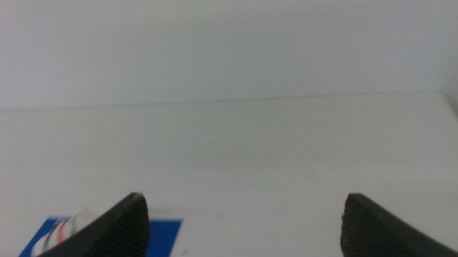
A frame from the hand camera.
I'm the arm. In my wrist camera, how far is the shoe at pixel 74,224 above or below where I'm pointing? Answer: 159 millimetres down.
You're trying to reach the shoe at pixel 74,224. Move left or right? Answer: Left.
